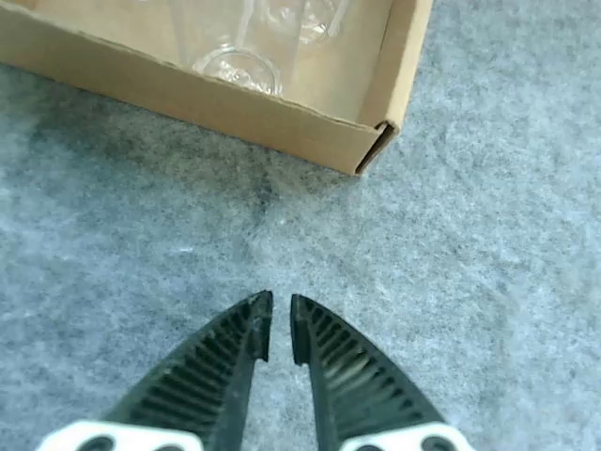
Let me know the depth of pixel (532, 215). (in centimeters)
17.8
please estimate depth for pixel (6, 202)
(in centimeters)
14.1
In terms of depth, which comes first from the camera: pixel (15, 250) or pixel (468, 305)?
pixel (15, 250)
Is pixel (356, 316) in excess of 27 centimetres from the lens?
No
Estimate the distance from the camera to pixel (19, 114). (in centimeters)
15.1
